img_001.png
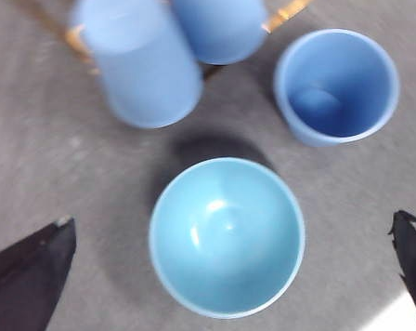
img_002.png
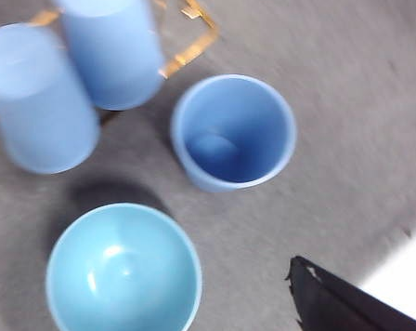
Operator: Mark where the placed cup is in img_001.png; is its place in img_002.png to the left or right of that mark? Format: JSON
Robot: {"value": "left"}
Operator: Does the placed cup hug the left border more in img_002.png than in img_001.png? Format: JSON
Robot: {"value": "yes"}
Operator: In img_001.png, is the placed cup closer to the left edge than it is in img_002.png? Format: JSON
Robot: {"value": "no"}
